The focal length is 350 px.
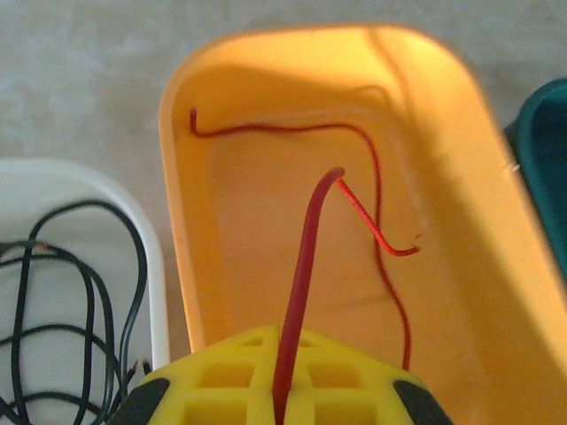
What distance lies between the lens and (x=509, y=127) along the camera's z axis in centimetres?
19.0

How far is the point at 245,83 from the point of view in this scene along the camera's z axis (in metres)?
0.19

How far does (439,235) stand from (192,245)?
0.15m

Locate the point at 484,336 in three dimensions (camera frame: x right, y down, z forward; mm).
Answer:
(117, 68, 195)

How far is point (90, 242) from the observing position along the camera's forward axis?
187 millimetres

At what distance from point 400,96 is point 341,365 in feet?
0.61

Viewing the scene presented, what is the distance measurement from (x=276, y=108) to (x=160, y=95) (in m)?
0.08

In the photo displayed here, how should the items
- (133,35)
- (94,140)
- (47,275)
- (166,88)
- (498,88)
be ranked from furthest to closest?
1. (498,88)
2. (133,35)
3. (94,140)
4. (47,275)
5. (166,88)

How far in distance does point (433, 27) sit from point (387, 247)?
7.38 inches

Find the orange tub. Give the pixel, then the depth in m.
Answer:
(177,221), 0.137 m

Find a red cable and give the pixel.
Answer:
(306, 266)

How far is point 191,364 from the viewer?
69 millimetres

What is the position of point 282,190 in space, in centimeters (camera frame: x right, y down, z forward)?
(0.3, -1.5, 21.4)

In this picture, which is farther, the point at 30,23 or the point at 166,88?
the point at 30,23

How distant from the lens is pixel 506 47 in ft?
0.92

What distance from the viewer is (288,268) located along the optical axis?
0.20m

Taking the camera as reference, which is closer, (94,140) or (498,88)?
(94,140)

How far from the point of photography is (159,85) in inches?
8.87

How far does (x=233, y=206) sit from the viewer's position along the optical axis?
20.6cm
